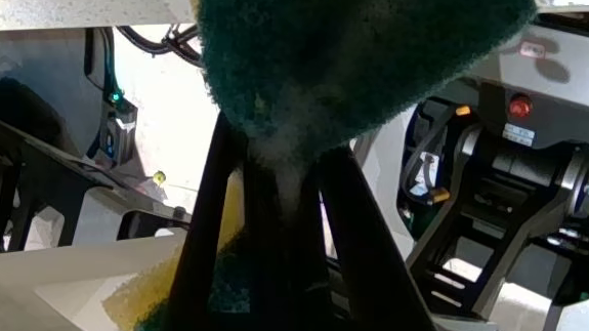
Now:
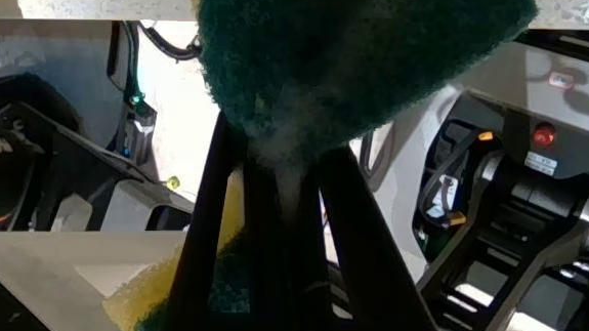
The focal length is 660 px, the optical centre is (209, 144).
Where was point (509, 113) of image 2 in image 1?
[484, 86]
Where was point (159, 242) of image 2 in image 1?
[125, 252]
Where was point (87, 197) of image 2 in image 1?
[59, 207]
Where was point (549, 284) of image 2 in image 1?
[537, 252]
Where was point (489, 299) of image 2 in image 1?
[476, 274]
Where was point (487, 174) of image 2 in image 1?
[466, 149]
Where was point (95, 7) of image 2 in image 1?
[45, 16]
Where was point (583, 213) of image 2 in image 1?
[564, 181]
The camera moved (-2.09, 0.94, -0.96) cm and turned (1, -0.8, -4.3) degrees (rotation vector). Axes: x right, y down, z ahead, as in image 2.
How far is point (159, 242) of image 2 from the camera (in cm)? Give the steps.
In image 1: (125, 252)
Lens distortion: small
Without the rotation = (125, 252) rotated by (-1, 0.8, 4.3) degrees = (126, 257)
Shift in x = 126 − 159 = -33 px
Pixels from centre = 126 − 209 = -83 px
Depth = (focal length × move right − pixels from centre × move ahead) ÷ shift = (660 × (-2.09) − (-83) × (-0.96)) ÷ (-33) = (-1379.4 − 79.68) ÷ (-33) = -1459.08 ÷ (-33) = 44.2 cm
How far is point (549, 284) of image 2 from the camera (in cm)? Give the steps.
In image 1: (537, 252)
Lens distortion: small
Without the rotation = (537, 252) rotated by (-1, 0.8, 4.3) degrees = (540, 290)
Shift in x = 540 − 549 = -9 px, too small to triangulate
Estimated depth ≈ 109.9 cm
